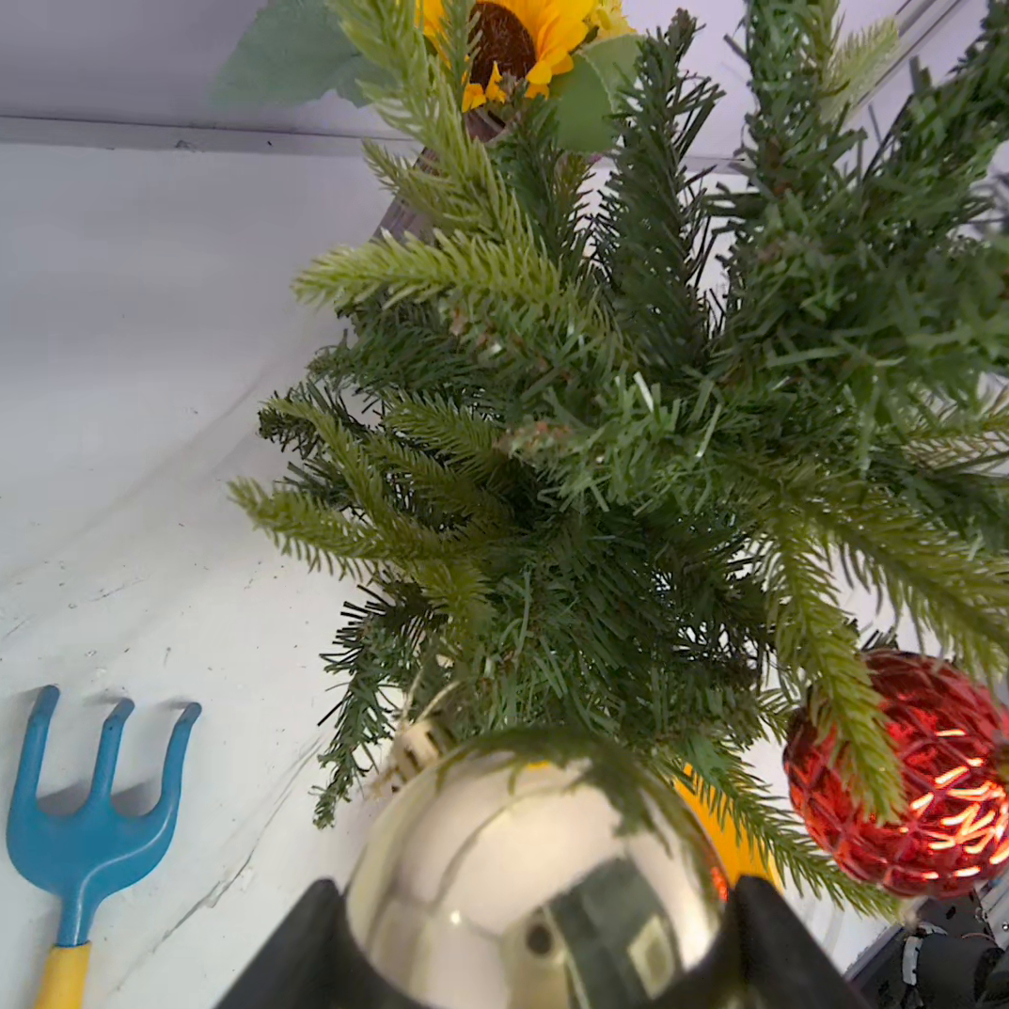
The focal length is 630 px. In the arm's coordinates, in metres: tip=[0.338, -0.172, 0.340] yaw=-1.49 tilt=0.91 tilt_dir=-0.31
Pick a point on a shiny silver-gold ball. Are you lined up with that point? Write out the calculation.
Shiny silver-gold ball: at (518, 840)
Where the gripper would land, going straight down: (547, 914)
Error right in the image: about -0.015 m
Error up in the image: about 0.010 m
Image right, in the arm's axes = (cos(yaw), sin(yaw)) = (cos(-1.49), sin(-1.49)) = (0.081, -0.997)
Image up, in the arm's axes = (-sin(yaw), cos(yaw)) = (0.997, 0.081)
Move = error right * image right + error up * image up = -0.015 * (0.081, -0.997) + 0.010 * (0.997, 0.081) = (0.009, 0.016) m
New position = tip + move = (0.338, -0.172) + (0.009, 0.016) = (0.347, -0.156) m
Distance to move = sqrt(0.009^2 + 0.016^2) = 0.018 m
Lined up (within 0.02 m)? 0.018 < 0.02, so yes
